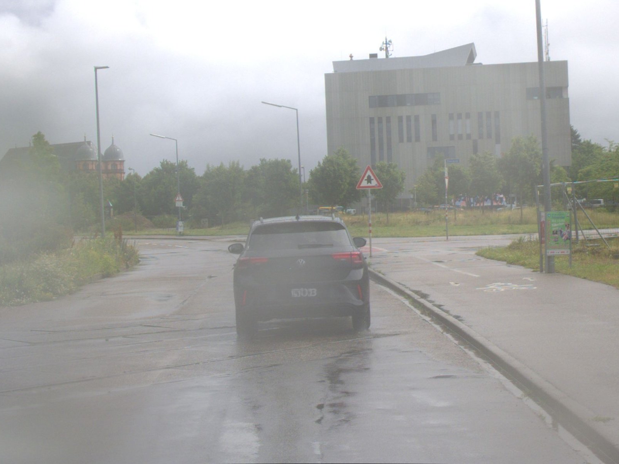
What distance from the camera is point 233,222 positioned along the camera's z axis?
16321mm

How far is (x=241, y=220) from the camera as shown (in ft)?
53.8

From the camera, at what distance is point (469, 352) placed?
14347mm

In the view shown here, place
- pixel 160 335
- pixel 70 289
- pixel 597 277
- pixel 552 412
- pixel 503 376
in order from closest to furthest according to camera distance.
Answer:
pixel 552 412
pixel 503 376
pixel 160 335
pixel 597 277
pixel 70 289

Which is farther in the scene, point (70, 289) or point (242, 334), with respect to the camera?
point (70, 289)

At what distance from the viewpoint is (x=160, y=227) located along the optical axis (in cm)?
1625

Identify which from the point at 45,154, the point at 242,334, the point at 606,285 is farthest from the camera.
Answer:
the point at 45,154

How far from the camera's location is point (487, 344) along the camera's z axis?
14677 mm

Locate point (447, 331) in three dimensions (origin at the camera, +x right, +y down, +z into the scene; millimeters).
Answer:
(1750, 1254, 16845)

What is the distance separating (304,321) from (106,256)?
25.3 meters

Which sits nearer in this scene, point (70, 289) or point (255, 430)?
point (255, 430)

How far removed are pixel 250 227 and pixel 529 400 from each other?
6.42 meters

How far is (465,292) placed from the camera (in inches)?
903

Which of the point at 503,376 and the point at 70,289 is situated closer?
the point at 503,376

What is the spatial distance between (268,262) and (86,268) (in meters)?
20.3

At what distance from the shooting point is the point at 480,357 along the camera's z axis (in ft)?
45.3

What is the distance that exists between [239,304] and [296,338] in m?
0.83

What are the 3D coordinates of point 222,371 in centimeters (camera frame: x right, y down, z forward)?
(-107, 171, 1631)

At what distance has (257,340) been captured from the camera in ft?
53.9

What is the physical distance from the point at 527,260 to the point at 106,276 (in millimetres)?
11383

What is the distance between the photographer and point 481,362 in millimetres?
13417

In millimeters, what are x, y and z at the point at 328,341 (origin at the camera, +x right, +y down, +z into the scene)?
(229, 1343, 16319)

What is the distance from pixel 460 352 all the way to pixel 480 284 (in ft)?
33.9
